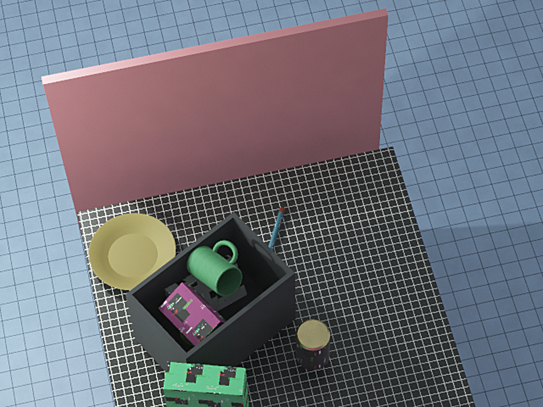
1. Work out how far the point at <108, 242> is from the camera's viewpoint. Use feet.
Approximately 12.2 ft.
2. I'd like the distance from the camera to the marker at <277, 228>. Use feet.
Approximately 12.2 ft.
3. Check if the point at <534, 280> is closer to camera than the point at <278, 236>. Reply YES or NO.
NO.
